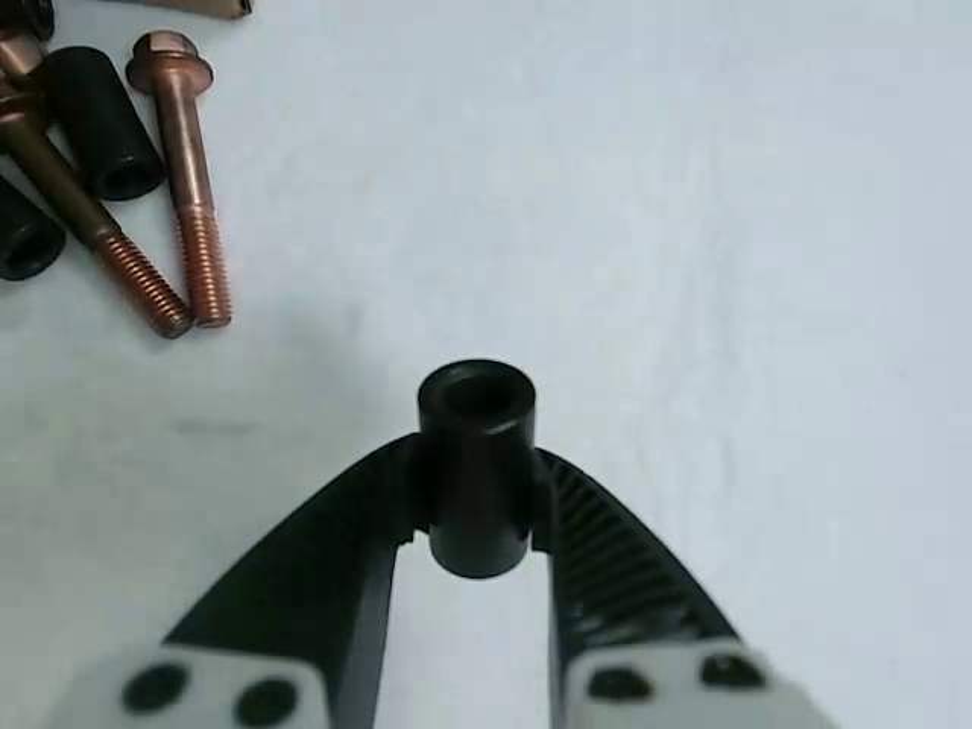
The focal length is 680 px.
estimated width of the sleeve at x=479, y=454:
0.023 meters.
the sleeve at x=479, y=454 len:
0.043 meters.
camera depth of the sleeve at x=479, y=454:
0.113 meters.
